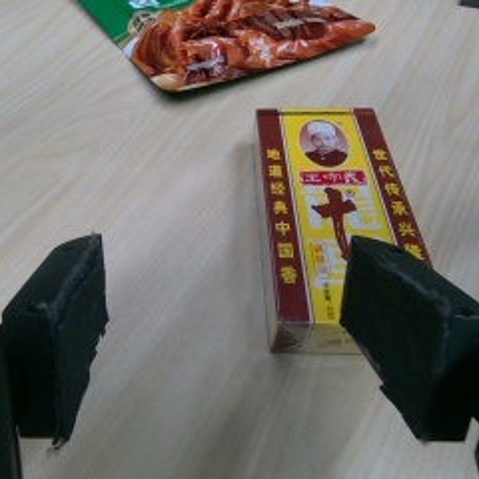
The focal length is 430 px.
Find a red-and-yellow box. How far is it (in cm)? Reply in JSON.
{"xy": [332, 198], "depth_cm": 17.8}
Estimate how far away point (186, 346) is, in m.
0.166
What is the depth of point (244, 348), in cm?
16.5
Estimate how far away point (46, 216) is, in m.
0.208
